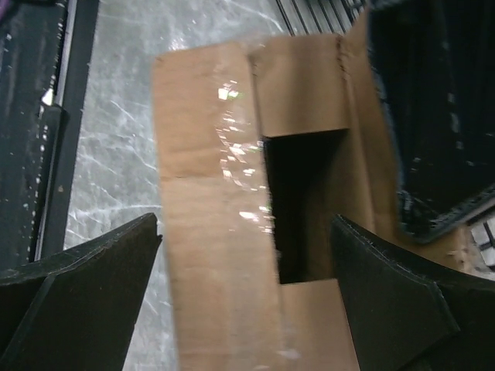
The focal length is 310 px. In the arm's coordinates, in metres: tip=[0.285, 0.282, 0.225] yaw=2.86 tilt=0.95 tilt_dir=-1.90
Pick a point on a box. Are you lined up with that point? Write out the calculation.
Box: at (302, 90)
Going straight down, the gripper lands at: (242, 221)
Error right in the image ≈ 0.029 m
Error up in the image ≈ 0.064 m
Image right, in the arm's axes = (cos(yaw), sin(yaw)) = (cos(2.86), sin(2.86)) = (-0.961, 0.278)
Image up, in the arm's axes = (-sin(yaw), cos(yaw)) = (-0.278, -0.961)
Move = error right × image right + error up × image up = 0.029 × (-0.961, 0.278) + 0.064 × (-0.278, -0.961) = (-0.046, -0.053) m
Target = tip + move = (0.285, 0.282) + (-0.046, -0.053) = (0.239, 0.229) m
Distance to move = √((-0.046)² + (-0.053)²) = 0.070 m
Lined up (within 0.02 m)? 0.070 ≥ 0.02, so no
